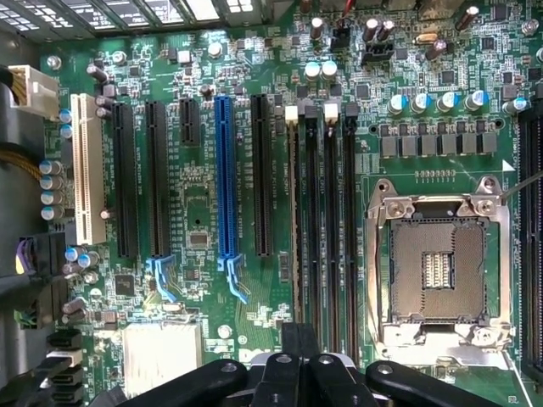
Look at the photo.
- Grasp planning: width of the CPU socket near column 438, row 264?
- 3.1in
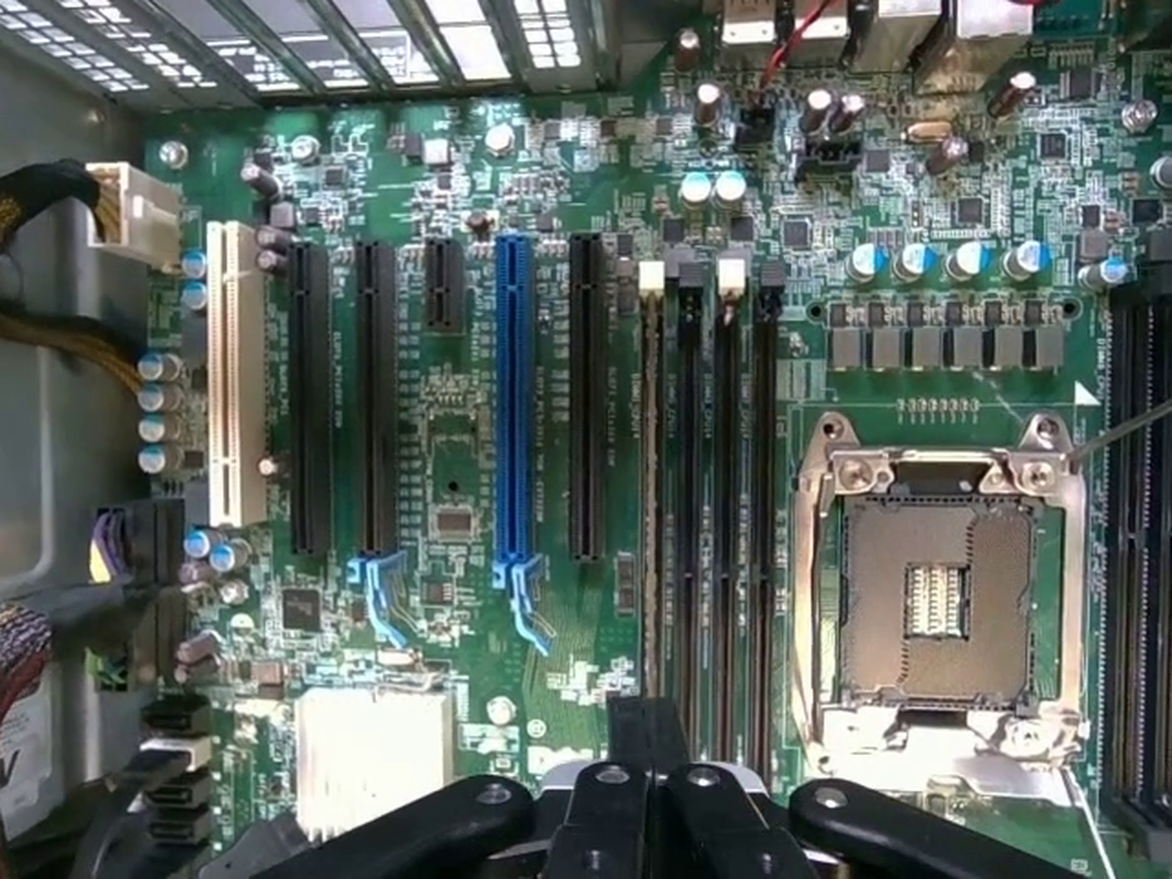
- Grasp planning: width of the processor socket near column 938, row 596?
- 3.1in
